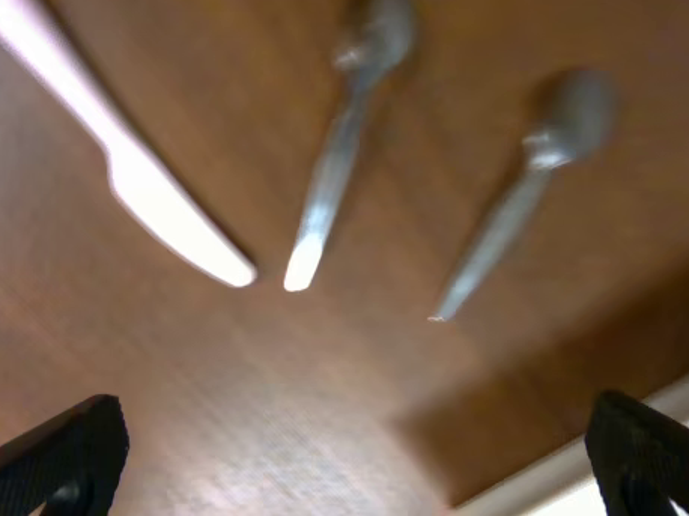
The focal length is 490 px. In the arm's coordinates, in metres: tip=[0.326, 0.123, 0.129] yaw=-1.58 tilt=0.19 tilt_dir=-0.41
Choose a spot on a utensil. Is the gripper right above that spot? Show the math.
Utensil: pixel (137, 178)
Where the gripper would land: (337, 235)
Gap right in the image ≈ -0.086 m
Gap up in the image ≈ 0.028 m
Image right, in the arm's axes = (cos(yaw), sin(yaw)) = (cos(-1.58), sin(-1.58)) = (-0.009, -1.000)
Image up, in the arm's axes = (-sin(yaw), cos(yaw)) = (1.000, -0.009)
Move = gap right · image right + gap up · image up = -0.086 · (-0.009, -1.000) + 0.028 · (1.000, -0.009) = (0.029, 0.086) m
Target = tip + move = (0.326, 0.123) + (0.029, 0.086) = (0.355, 0.209) m
Distance to move = √(0.029² + 0.086²) = 0.091 m
Lined up (within 0.02 m)? 0.091 ≥ 0.02, so no
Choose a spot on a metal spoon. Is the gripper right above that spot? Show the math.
Metal spoon: pixel (572, 133)
Where the gripper would land: (337, 235)
Gap right in the image ≈ 0.106 m
Gap up in the image ≈ 0.048 m
Image right, in the arm's axes = (cos(yaw), sin(yaw)) = (cos(-1.58), sin(-1.58)) = (-0.009, -1.000)
Image up, in the arm's axes = (-sin(yaw), cos(yaw)) = (1.000, -0.009)
Move = gap right · image right + gap up · image up = 0.106 · (-0.009, -1.000) + 0.048 · (1.000, -0.009) = (0.047, -0.106) m
Target = tip + move = (0.326, 0.123) + (0.047, -0.106) = (0.373, 0.017) m
Distance to move = √(0.047² + (-0.106)²) = 0.116 m
Lined up (within 0.02 m)? 0.116 ≥ 0.02, so no
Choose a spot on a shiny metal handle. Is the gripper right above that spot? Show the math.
Shiny metal handle: pixel (334, 167)
Where the gripper would land: (337, 235)
Gap right in the image ≈ -0.001 m
Gap up in the image ≈ 0.032 m
Image right, in the arm's axes = (cos(yaw), sin(yaw)) = (cos(-1.58), sin(-1.58)) = (-0.009, -1.000)
Image up, in the arm's axes = (-sin(yaw), cos(yaw)) = (1.000, -0.009)
Move = gap right · image right + gap up · image up = -0.001 · (-0.009, -1.000) + 0.032 · (1.000, -0.009) = (0.032, 0.001) m
Target = tip + move = (0.326, 0.123) + (0.032, 0.001) = (0.358, 0.124) m
Distance to move = √(0.032² + 0.001²) = 0.032 m
Lined up (within 0.02 m)? 0.032 ≥ 0.02, so no
